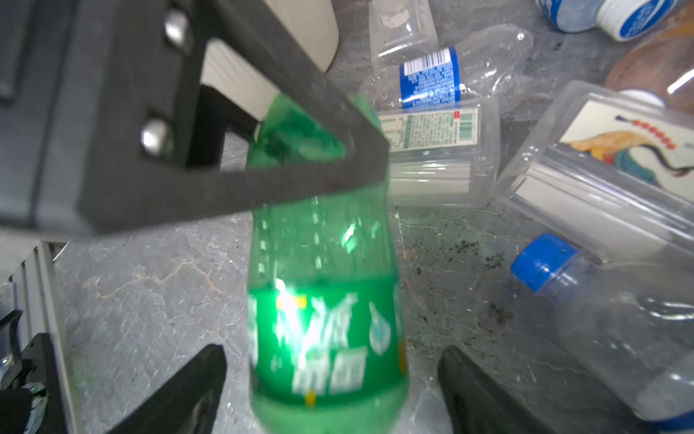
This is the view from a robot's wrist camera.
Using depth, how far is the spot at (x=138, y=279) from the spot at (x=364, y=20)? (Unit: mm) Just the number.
438
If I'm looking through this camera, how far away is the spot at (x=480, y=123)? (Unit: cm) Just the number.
14.8
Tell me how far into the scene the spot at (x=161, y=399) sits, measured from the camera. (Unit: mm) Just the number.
66
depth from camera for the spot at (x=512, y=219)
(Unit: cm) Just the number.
17.4
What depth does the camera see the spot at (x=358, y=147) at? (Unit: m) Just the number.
0.076
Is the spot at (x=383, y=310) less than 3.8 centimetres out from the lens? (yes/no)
No
